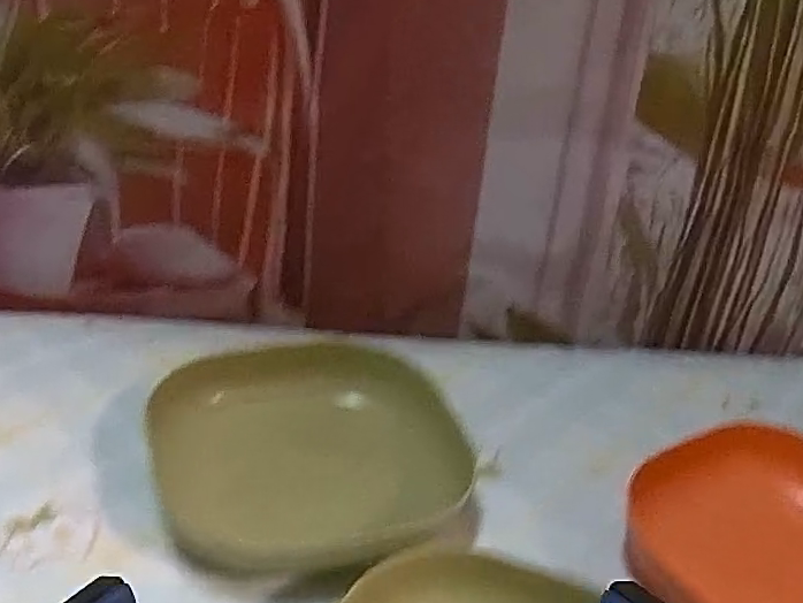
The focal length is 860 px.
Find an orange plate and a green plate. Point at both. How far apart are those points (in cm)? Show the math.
Orange plate: at (754, 526), depth ≈ 39.2 cm
Green plate: at (312, 453), depth ≈ 42.1 cm
Offset across the image ≈ 22.2 cm
Depth offset = 42.1 − 39.2 = 2.9 cm
Straight-line distance = √(offset across the image² + depth offset²) = √(22.2² + 2.9²) = 22.4 cm
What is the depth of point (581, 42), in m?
0.49
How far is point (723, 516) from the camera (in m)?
0.40
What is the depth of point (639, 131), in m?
0.52
